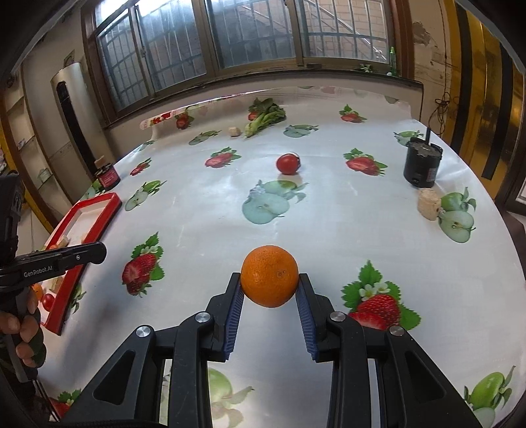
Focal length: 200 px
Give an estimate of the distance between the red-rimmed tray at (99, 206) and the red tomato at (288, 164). around 0.425m
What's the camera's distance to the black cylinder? around 0.217m
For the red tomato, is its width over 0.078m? no
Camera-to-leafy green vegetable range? around 0.472m
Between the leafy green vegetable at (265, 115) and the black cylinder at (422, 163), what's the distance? around 0.397m
